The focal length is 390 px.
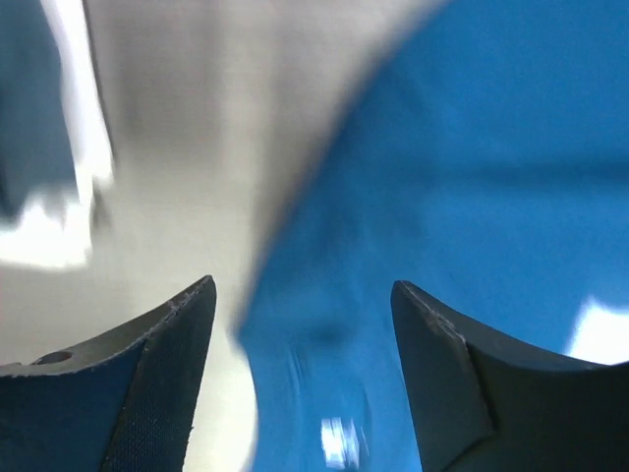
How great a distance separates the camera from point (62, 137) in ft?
0.49

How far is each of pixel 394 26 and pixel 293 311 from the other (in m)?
0.14

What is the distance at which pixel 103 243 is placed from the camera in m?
0.18

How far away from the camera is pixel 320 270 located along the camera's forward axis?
7.37 inches

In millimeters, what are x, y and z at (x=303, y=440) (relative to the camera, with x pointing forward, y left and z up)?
(223, 7, -117)

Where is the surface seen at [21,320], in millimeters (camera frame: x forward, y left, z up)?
(196, 152, -42)

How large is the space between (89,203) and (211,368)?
4.07 inches

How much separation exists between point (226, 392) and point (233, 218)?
0.10 meters

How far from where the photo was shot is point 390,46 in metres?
0.15

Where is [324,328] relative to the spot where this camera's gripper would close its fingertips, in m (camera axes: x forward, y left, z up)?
(0.049, -0.008, -0.028)

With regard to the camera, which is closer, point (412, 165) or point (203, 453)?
point (412, 165)

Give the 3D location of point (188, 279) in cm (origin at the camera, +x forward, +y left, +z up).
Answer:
(18.9, 6.3, -2.0)

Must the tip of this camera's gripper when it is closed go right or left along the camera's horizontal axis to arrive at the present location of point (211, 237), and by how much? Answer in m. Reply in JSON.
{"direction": "left", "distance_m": 0.046}

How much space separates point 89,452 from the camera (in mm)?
66

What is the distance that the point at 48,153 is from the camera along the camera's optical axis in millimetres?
147

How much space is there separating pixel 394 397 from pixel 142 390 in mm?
165

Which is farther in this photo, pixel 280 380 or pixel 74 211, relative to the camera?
pixel 280 380

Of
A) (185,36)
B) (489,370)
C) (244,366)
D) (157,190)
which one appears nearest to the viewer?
(489,370)

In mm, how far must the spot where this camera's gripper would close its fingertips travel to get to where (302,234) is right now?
38

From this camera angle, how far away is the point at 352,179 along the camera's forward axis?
0.566ft

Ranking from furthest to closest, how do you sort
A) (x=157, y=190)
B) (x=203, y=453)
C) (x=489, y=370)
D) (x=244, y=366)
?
(x=203, y=453) > (x=244, y=366) > (x=157, y=190) > (x=489, y=370)

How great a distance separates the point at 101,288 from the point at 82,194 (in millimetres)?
53

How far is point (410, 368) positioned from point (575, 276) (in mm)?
120

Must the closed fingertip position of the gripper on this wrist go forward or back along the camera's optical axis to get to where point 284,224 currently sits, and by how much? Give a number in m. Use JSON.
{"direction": "forward", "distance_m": 0.031}

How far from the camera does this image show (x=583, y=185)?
0.17 metres

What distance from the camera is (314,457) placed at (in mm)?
228
